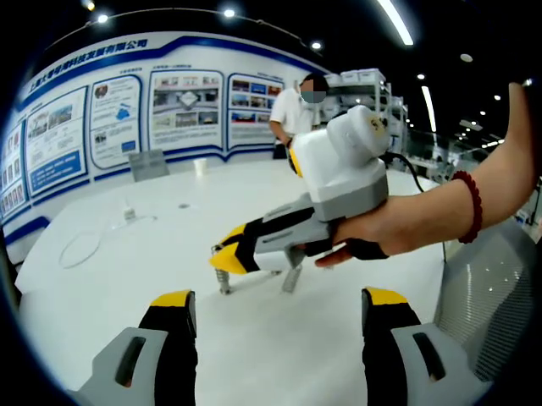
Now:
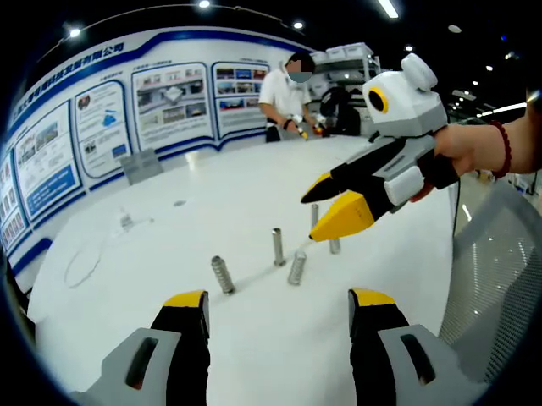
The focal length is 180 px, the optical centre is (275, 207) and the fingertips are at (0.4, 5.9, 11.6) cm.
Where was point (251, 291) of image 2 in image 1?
[246, 294]
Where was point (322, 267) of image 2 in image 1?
[316, 279]
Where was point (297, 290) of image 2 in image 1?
[291, 298]
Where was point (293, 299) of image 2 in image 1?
[287, 306]
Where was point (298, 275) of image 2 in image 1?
[292, 285]
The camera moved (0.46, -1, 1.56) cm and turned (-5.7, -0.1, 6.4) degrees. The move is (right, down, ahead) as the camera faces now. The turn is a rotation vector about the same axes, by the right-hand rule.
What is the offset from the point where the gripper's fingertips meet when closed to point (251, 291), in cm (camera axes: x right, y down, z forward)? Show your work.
In image 1: (246, 294)
Lens distortion: too large to triangulate
Estimated depth ≈ 20.7 cm
Right of the camera ≈ -3.1 cm
Down from the camera ≈ 10.6 cm
Offset = (right, down, depth) − fingertips = (-3.1, 10.6, 20.7) − (0.4, 5.9, 11.6) = (-3.5, 4.7, 9.1) cm
Between the fingers? no
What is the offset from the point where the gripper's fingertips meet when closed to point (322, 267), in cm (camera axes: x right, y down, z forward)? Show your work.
In image 1: (316, 279)
Lens distortion: too large to triangulate
Estimated depth ≈ 23.0 cm
Right of the camera ≈ 6.4 cm
Down from the camera ≈ 8.2 cm
Offset = (right, down, depth) − fingertips = (6.4, 8.2, 23.0) − (0.4, 5.9, 11.6) = (6.0, 2.3, 11.4) cm
Between the fingers? no
